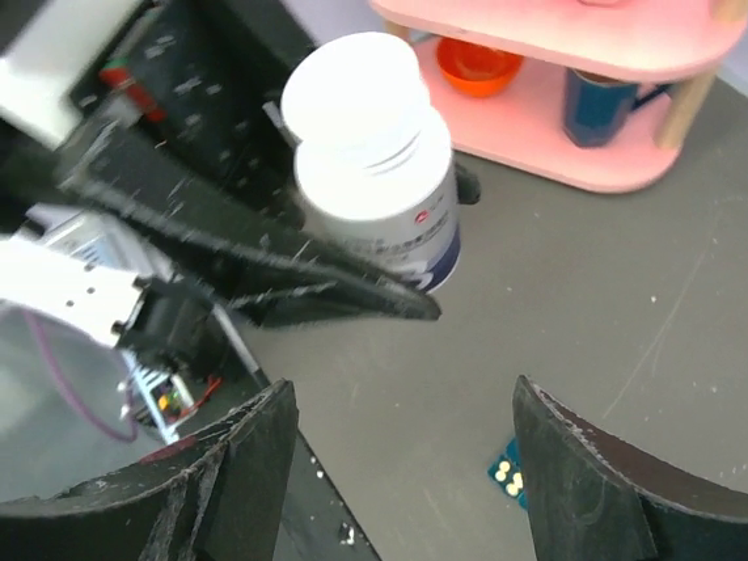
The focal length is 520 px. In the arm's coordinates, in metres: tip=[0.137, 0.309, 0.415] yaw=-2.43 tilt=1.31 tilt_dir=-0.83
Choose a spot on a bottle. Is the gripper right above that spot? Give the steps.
Bottle: pixel (374, 171)
Going straight down, the gripper lands at: (452, 509)
Error right in the picture ≈ -0.006 m
Error up in the picture ≈ 0.056 m
Picture right, in the arm's axes = (cos(yaw), sin(yaw)) = (cos(-2.43), sin(-2.43)) = (-0.757, -0.653)
Picture up, in the arm's axes = (-sin(yaw), cos(yaw)) = (0.653, -0.757)
Move = error right × picture right + error up × picture up = -0.006 × (-0.757, -0.653) + 0.056 × (0.653, -0.757) = (0.041, -0.038) m
Goal = tip + move = (0.137, 0.309) + (0.041, -0.038) = (0.178, 0.271) m
Length of the move = √(0.041² + (-0.038)²) = 0.056 m
Lined up (within 0.02 m)? 0.056 ≥ 0.02, so no
